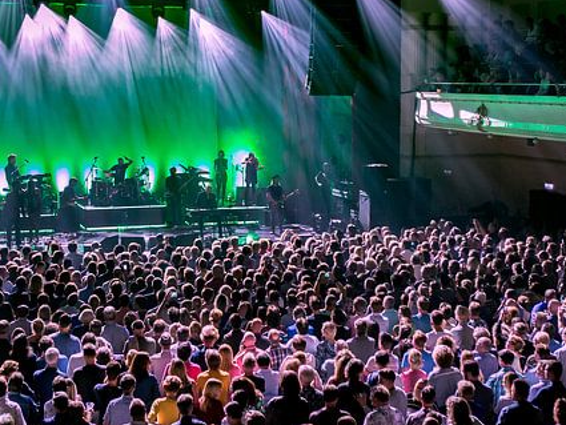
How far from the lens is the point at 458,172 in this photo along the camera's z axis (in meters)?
24.7

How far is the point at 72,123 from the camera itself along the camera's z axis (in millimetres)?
26811

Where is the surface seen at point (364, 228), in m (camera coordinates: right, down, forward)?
(1.84, 0.36, 22.25)

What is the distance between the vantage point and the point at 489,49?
23.2 meters

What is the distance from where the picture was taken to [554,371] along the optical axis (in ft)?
26.4

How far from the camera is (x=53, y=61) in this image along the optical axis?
26076 mm

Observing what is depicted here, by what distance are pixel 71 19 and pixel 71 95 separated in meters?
2.23

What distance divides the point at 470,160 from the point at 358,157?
9.28 feet

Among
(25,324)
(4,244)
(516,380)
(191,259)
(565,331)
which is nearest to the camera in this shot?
(516,380)

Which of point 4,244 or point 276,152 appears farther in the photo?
point 276,152

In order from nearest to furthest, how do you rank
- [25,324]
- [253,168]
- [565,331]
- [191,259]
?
1. [565,331]
2. [25,324]
3. [191,259]
4. [253,168]

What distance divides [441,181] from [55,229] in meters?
9.47

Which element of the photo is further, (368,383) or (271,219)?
(271,219)

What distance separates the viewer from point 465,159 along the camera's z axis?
24647mm

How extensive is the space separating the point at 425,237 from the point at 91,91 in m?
12.7

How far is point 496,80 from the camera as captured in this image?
68.4 feet

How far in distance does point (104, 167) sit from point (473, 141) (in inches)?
393

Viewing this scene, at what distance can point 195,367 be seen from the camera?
893 cm

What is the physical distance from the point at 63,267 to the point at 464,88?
11130mm

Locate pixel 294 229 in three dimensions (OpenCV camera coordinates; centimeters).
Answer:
(28, 40, 2321)

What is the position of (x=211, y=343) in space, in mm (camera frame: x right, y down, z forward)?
(-676, 1227, 9333)

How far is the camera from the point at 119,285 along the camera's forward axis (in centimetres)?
1140

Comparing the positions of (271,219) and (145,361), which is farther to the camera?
(271,219)
